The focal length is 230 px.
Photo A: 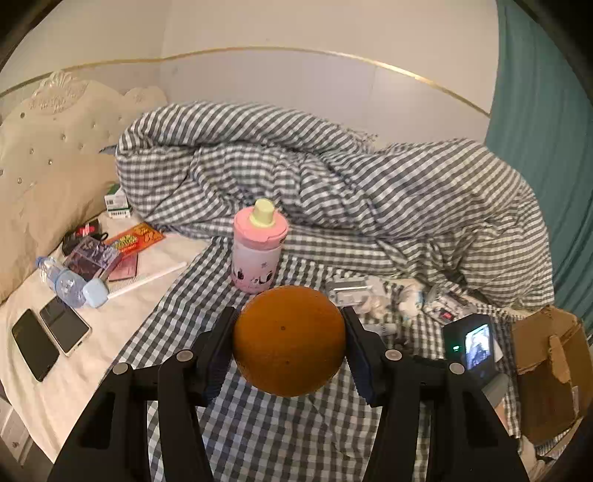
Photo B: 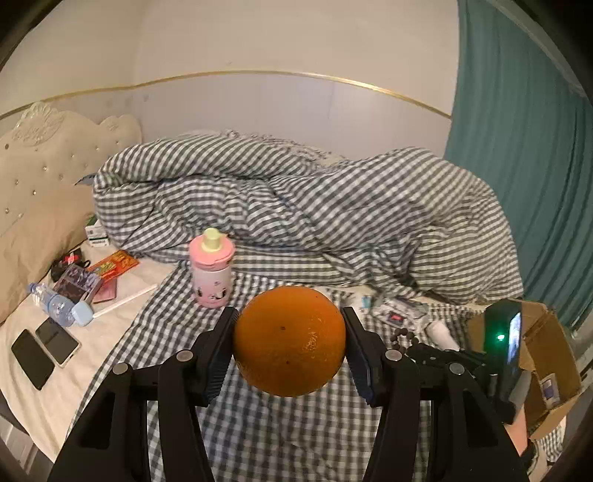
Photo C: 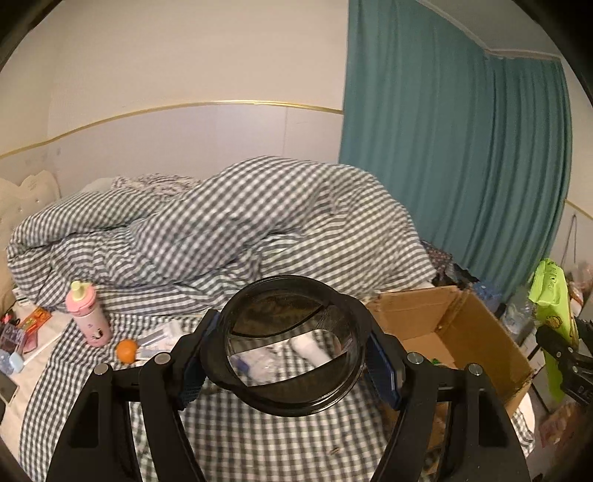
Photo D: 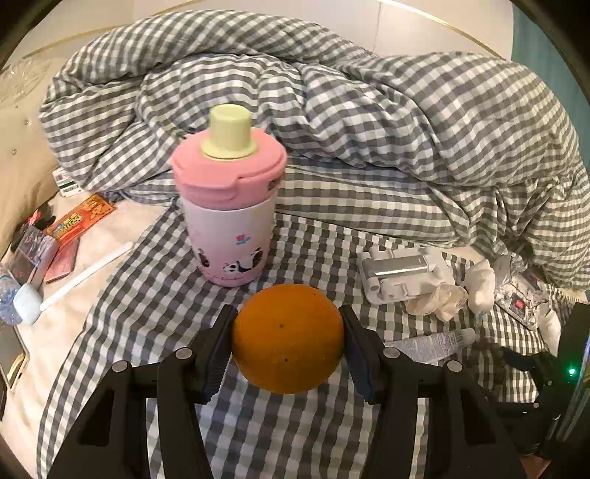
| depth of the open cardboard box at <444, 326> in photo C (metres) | 0.436 |
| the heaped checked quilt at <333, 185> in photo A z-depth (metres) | 0.396 |
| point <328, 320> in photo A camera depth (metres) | 0.092 |
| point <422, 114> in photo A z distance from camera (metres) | 0.887 |
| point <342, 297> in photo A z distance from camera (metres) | 0.383 |
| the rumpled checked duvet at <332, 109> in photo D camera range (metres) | 0.185 |
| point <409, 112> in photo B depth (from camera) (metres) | 0.964 |
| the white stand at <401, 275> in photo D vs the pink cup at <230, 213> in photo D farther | white stand |
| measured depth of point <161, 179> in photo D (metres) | 0.261 |
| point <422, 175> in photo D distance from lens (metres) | 0.213 |
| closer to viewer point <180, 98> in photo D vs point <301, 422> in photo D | point <301, 422> in photo D |
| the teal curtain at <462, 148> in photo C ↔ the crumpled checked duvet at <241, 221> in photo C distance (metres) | 2.035 |
